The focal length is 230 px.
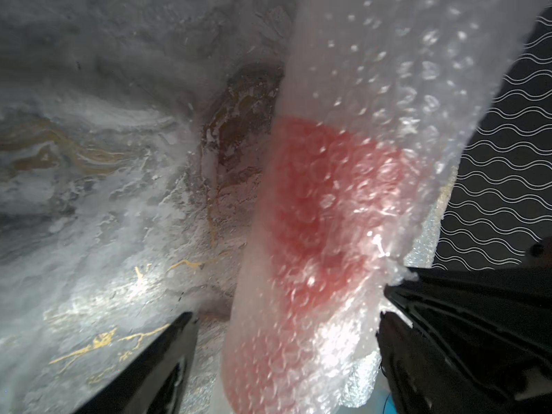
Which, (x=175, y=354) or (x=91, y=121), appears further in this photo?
(x=91, y=121)

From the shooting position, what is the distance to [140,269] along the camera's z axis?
0.469 feet

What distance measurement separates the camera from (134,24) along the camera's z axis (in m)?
0.11

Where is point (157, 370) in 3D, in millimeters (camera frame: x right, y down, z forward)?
(-35, 46, 74)

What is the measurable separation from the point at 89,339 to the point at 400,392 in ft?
0.50

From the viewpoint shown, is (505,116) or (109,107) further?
(505,116)

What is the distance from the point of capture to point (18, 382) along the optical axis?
11.9 cm

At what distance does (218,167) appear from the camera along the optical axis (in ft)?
0.53

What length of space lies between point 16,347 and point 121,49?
0.450ft

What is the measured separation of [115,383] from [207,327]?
0.13 metres

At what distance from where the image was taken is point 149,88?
12.5 centimetres

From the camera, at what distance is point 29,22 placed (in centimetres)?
9.3

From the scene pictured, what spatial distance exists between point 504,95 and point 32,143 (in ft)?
2.94

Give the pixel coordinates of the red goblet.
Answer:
[316,215]

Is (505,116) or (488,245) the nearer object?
(505,116)

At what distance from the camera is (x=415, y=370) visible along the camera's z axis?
0.234ft

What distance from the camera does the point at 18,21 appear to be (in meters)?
0.09

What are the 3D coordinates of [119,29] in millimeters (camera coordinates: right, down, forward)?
(-73, -78, 111)
